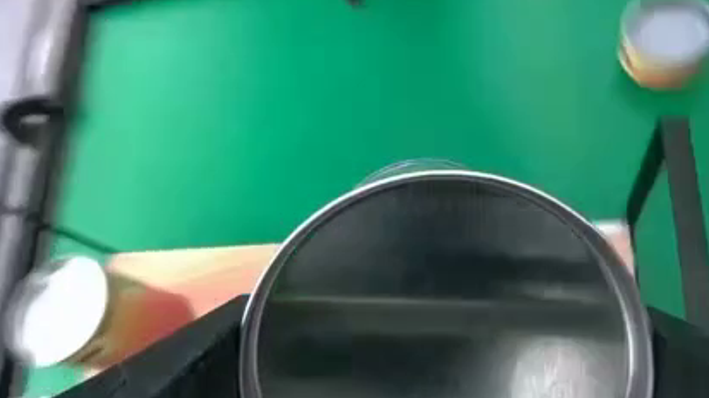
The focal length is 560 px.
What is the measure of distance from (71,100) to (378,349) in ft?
2.09

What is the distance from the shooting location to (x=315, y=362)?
88 mm

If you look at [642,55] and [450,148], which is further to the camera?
[450,148]

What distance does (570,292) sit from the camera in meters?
0.09

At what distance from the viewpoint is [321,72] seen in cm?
53.2

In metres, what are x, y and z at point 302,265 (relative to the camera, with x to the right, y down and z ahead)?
(-0.008, 0.011, 0.092)

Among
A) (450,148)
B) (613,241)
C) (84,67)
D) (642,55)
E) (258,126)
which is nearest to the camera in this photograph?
(613,241)

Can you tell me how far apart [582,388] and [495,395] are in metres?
0.01

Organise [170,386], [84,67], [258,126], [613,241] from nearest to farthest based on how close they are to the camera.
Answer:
[170,386] → [613,241] → [258,126] → [84,67]

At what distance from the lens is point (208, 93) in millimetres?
569

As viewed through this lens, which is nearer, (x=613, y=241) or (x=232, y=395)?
(x=232, y=395)

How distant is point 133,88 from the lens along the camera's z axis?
605 mm

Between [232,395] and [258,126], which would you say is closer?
[232,395]

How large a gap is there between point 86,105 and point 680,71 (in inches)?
22.55

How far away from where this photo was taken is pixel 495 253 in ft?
0.29

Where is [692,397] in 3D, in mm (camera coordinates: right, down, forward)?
(48, 28, 75)

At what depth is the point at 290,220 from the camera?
1.576 ft

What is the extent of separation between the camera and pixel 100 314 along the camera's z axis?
333 millimetres

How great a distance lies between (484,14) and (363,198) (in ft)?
1.49

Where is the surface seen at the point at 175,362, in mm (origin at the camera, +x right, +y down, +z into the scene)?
(-24, 22, 75)

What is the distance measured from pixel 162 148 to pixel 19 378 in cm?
24.4

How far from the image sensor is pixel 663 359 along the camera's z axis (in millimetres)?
82

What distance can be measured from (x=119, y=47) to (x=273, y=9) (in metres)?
0.19
